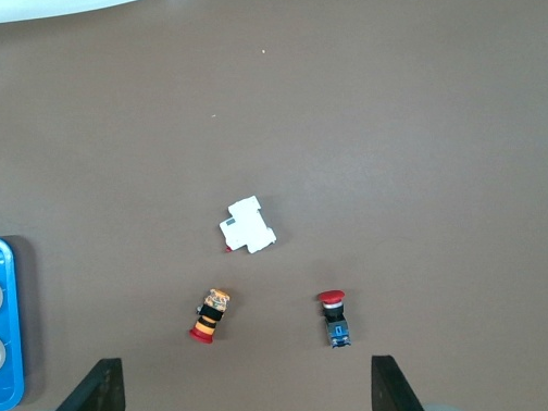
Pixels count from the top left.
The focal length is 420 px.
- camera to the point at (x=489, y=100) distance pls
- 0.655 metres
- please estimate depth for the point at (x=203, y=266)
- 0.655 metres
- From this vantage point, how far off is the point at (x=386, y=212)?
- 0.653 metres
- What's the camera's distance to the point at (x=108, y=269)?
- 0.657 metres
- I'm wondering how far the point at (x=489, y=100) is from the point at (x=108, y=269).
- 0.653 metres
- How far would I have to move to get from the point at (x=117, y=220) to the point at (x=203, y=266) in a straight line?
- 0.154 metres
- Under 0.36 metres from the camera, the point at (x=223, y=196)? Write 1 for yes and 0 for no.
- 0
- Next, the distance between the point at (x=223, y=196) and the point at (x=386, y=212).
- 0.255 metres
